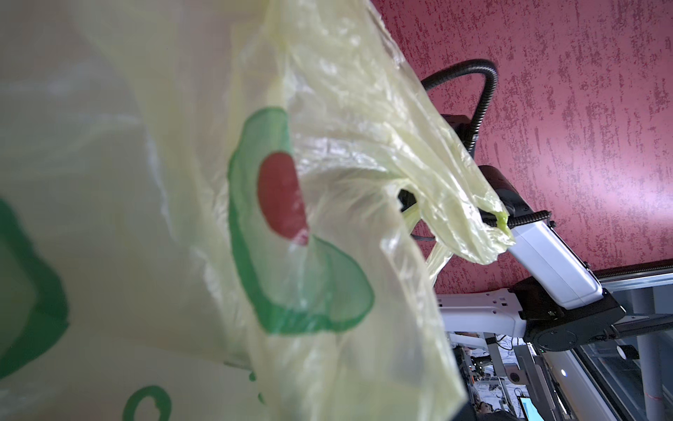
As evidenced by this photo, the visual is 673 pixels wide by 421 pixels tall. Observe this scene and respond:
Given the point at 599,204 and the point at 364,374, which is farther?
the point at 599,204

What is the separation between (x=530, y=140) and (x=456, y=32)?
303mm

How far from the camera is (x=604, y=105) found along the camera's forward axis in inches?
20.71

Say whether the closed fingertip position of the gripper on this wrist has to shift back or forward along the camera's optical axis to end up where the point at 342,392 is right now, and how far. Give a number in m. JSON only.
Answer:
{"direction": "back", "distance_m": 0.032}

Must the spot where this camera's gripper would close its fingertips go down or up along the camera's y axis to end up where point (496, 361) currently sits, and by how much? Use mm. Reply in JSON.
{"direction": "down", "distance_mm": 404}

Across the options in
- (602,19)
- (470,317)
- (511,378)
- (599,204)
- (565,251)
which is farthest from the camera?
(511,378)

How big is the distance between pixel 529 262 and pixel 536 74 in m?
0.470

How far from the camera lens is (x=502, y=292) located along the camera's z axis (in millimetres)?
410

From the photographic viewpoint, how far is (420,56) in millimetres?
588

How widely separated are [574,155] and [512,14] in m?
0.342

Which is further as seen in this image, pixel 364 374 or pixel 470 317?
pixel 470 317

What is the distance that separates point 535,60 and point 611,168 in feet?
0.994

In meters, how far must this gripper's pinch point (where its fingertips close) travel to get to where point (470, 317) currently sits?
0.402

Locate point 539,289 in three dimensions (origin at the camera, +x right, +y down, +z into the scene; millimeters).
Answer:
(323, 118, 370)

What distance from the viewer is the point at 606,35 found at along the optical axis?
490 millimetres

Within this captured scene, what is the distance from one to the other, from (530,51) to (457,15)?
17.8 centimetres

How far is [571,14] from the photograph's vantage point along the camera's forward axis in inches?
19.42

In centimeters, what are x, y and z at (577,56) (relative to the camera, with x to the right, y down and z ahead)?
(52.8, -31.0, 51.2)

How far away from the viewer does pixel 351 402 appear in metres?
0.062

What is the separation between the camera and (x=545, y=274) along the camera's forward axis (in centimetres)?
31.7

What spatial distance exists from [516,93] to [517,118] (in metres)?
0.056

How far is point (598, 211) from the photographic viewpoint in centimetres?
59.5

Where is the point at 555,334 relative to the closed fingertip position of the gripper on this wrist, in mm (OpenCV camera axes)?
(322, 121, 247)

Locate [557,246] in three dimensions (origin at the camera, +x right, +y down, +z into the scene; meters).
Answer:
(0.281, 0.044, 0.297)

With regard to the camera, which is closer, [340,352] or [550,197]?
[340,352]

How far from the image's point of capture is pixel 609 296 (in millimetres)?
319

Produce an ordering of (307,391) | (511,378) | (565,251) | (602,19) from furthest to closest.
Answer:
1. (511,378)
2. (602,19)
3. (565,251)
4. (307,391)
